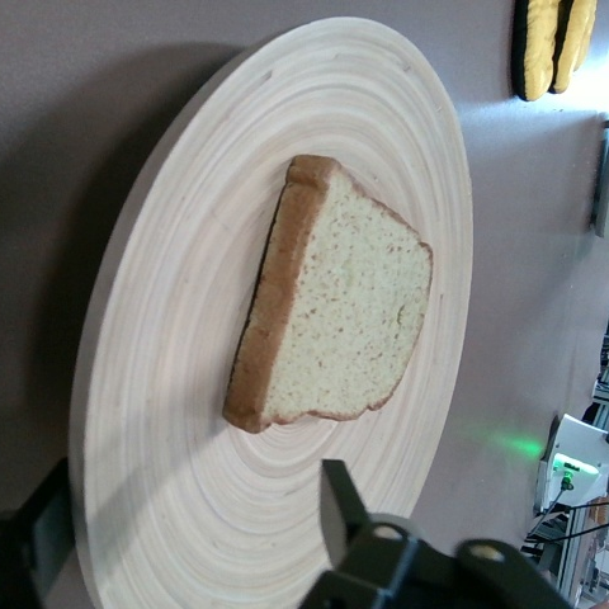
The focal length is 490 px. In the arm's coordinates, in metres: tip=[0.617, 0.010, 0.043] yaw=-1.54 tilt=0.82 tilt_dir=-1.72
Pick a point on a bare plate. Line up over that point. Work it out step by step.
Bare plate: at (197, 508)
Going straight down, the gripper lands at: (163, 473)
Gap right in the picture ≈ 0.020 m
Gap up in the picture ≈ -0.028 m
Picture right, in the arm's axes = (cos(yaw), sin(yaw)) = (cos(-1.54), sin(-1.54)) = (0.031, -1.000)
Picture up, in the arm's axes = (-sin(yaw), cos(yaw)) = (1.000, 0.031)
Move = gap right × picture right + gap up × picture up = 0.020 × (0.031, -1.000) + (-0.028) × (1.000, 0.031) = (-0.027, -0.021) m
New position = tip + move = (0.617, 0.010) + (-0.027, -0.021) = (0.590, -0.011) m
Length of the move = √((-0.027)² + (-0.021)²) = 0.034 m
Lined up before moving (within 0.02 m)? 0.034 ≥ 0.02, so no
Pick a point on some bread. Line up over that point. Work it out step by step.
Bread: at (340, 297)
Going straight down, the gripper lands at: (163, 473)
Gap right in the picture ≈ 0.099 m
Gap up in the picture ≈ 0.050 m
Picture right, in the arm's axes = (cos(yaw), sin(yaw)) = (cos(-1.54), sin(-1.54)) = (0.031, -1.000)
Picture up, in the arm's axes = (-sin(yaw), cos(yaw)) = (1.000, 0.031)
Move = gap right × picture right + gap up × picture up = 0.099 × (0.031, -1.000) + 0.050 × (1.000, 0.031) = (0.053, -0.097) m
New position = tip + move = (0.617, 0.010) + (0.053, -0.097) = (0.670, -0.087) m
Length of the move = √(0.053² + (-0.097)²) = 0.111 m
Lined up before moving (within 0.02 m)? 0.111 ≥ 0.02, so no
